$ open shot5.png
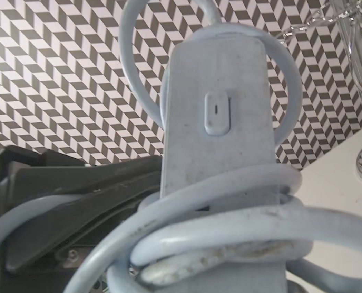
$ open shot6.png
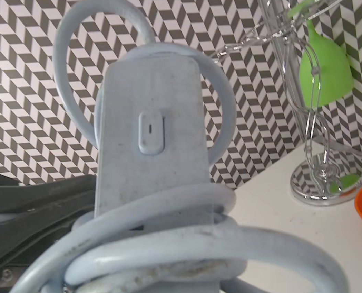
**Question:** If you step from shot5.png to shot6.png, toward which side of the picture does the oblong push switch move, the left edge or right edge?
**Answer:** left edge

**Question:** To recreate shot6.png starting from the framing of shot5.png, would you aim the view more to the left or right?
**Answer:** right

